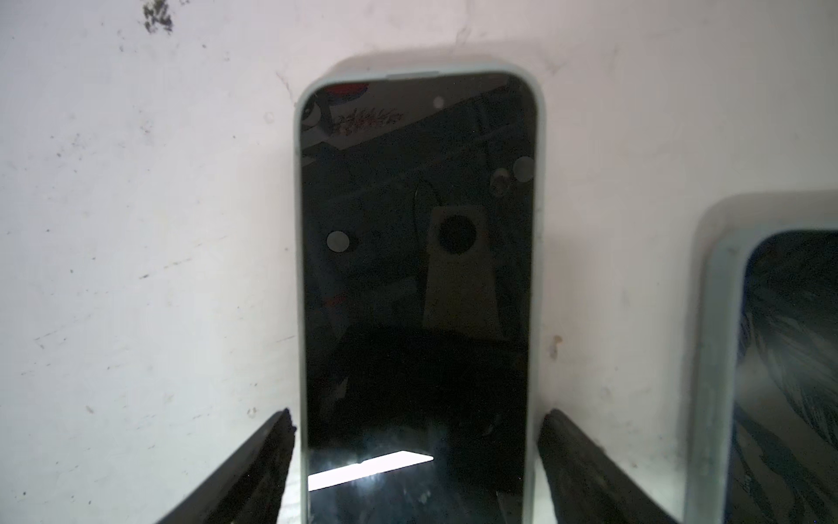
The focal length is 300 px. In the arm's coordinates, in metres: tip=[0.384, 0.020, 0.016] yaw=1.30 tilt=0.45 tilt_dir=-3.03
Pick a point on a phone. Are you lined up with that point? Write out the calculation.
Phone: at (461, 219)
Going straight down, the gripper lands at: (414, 425)
Gap right in the picture ≈ 0.014 m
Gap up in the picture ≈ 0.061 m
Picture right, in the arm's axes = (cos(yaw), sin(yaw)) = (cos(1.30), sin(1.30)) = (0.267, 0.964)
Picture up, in the arm's axes = (-sin(yaw), cos(yaw)) = (-0.964, 0.267)
Move = gap right × picture right + gap up × picture up = 0.014 × (0.267, 0.964) + 0.061 × (-0.964, 0.267) = (-0.055, 0.030) m
Goal = tip + move = (0.384, 0.020) + (-0.055, 0.030) = (0.329, 0.050) m
Distance to move = √((-0.055)² + 0.030²) = 0.063 m
Lined up (within 0.02 m)? 0.063 ≥ 0.02, so no
